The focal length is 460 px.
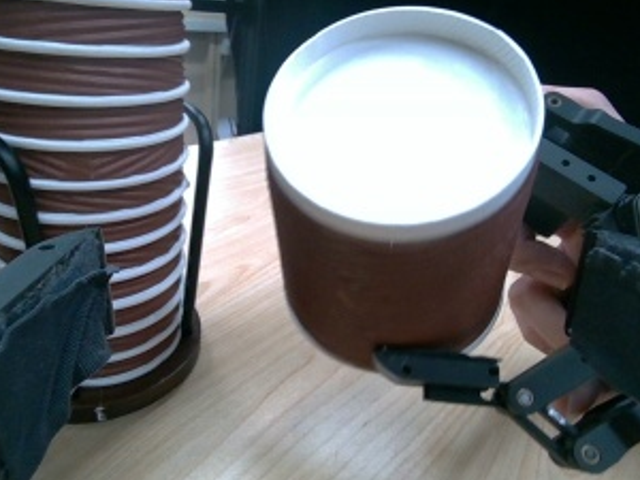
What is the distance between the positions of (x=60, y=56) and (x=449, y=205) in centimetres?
13.0

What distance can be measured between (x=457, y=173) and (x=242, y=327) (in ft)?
0.64

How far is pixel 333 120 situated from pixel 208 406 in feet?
0.53

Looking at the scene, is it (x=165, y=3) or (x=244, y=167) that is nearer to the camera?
(x=165, y=3)

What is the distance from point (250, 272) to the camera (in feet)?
1.09

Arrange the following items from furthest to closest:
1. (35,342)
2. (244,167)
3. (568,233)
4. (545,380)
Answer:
(244,167), (568,233), (545,380), (35,342)

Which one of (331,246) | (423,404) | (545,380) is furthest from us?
(423,404)

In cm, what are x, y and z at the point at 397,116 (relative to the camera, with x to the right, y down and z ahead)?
(2.0, -3.2, 12.0)

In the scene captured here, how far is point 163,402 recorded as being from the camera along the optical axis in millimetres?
220

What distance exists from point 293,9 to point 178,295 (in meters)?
1.52

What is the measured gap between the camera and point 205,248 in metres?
0.35

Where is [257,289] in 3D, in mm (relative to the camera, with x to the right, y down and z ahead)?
(-44, 34, 316)

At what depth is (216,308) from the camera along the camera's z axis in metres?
0.29

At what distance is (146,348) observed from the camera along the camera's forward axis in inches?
8.31

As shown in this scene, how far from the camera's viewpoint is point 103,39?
147mm

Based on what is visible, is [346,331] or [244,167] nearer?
[346,331]

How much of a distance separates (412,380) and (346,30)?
0.355ft

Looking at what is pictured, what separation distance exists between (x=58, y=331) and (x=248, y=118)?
1655 mm

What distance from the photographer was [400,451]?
216 mm

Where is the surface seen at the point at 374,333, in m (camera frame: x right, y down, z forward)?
(0.017, 0.030, 0.149)

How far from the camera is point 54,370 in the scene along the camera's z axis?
69 mm

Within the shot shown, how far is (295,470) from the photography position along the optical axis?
0.653ft

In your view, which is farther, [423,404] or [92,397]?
[423,404]
